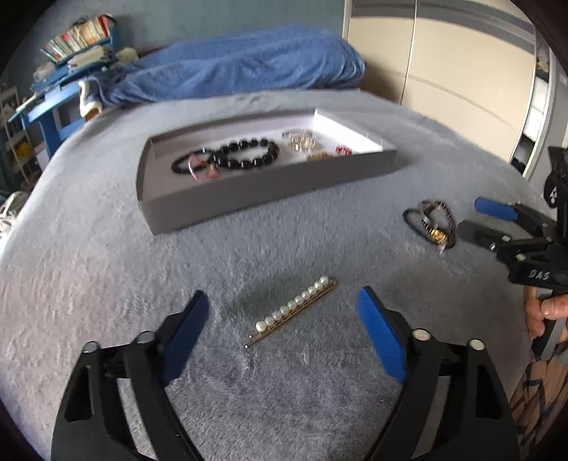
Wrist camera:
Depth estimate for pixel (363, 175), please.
23.9 cm
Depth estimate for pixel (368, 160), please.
22.4 cm
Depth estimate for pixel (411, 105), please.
115.8 cm
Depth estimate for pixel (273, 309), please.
12.8 cm
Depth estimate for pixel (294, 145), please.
29.2 cm
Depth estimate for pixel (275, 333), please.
11.7 cm
